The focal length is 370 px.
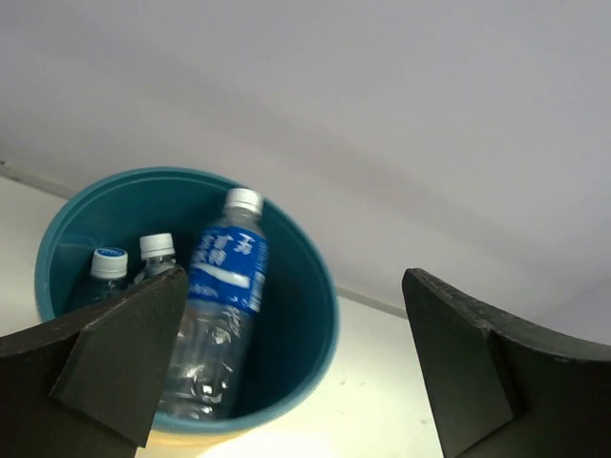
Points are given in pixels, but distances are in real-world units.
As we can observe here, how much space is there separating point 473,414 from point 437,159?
0.564 meters

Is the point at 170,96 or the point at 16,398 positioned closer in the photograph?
the point at 16,398

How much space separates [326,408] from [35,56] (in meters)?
0.665

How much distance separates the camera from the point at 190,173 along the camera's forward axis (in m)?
0.373

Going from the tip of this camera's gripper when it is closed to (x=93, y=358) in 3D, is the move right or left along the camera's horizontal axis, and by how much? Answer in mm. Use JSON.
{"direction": "left", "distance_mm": 45}

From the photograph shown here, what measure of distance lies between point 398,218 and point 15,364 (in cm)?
66.3

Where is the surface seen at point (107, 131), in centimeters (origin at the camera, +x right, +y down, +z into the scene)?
(-30.9, -15.9, 56.9)

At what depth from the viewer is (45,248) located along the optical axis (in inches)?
9.67

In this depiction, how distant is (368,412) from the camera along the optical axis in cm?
64.3

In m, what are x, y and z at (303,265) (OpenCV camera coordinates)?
(-0.005, 0.033, 0.393)

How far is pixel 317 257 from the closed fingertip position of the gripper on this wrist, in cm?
23.7

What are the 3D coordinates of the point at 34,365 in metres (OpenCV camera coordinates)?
(-0.051, 0.025, 0.069)

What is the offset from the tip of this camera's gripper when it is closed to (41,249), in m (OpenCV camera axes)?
(-0.170, -0.006, 0.095)

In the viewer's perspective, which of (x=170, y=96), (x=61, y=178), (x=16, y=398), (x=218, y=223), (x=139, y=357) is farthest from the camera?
(x=61, y=178)

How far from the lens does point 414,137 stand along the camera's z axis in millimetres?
575

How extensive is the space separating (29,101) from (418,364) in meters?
0.830

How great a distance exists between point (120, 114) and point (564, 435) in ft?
2.041

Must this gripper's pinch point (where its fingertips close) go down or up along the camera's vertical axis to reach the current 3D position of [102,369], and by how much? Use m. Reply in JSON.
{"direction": "down", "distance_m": 0.017}

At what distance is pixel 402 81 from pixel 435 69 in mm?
46

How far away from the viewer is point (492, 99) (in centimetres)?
53.5

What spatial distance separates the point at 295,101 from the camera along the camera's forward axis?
1.764ft

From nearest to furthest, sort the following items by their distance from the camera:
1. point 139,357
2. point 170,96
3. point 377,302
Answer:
point 139,357 → point 170,96 → point 377,302

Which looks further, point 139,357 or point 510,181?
point 510,181

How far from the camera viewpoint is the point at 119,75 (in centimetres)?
51.2

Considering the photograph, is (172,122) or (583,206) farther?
(583,206)

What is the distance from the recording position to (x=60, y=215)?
267 mm

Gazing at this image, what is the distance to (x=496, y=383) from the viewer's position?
7.7 cm
